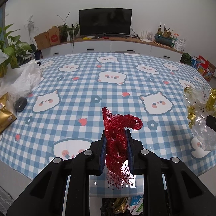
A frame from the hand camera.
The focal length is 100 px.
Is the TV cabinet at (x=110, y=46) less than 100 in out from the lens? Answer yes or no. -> Yes
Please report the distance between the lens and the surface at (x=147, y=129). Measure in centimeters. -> Looks like 22.4 cm.
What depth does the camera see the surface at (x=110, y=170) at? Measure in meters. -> 0.102 m from the camera.
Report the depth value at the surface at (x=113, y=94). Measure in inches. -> Close to 11.7 in.
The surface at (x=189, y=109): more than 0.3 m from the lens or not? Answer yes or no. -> No
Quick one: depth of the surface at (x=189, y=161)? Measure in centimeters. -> Roughly 16.0 cm from the viewpoint.
